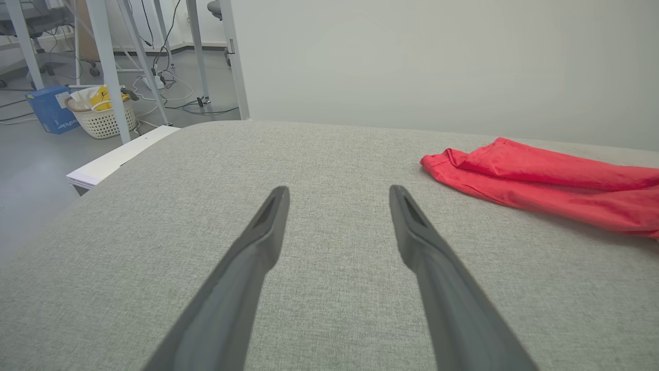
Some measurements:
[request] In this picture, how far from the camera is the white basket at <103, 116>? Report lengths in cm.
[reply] 110.3
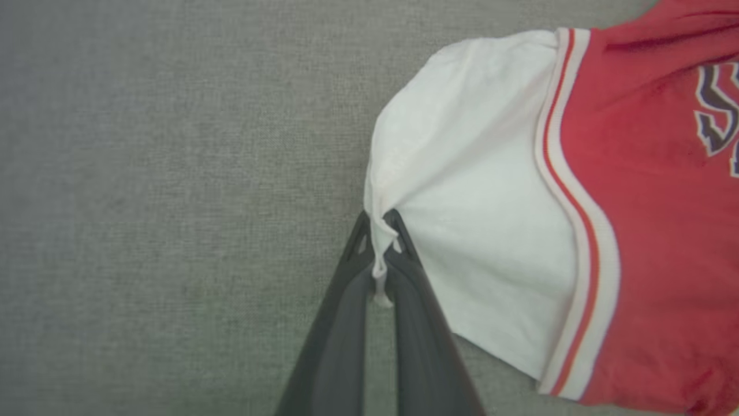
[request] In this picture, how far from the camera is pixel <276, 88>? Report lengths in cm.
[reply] 14.9
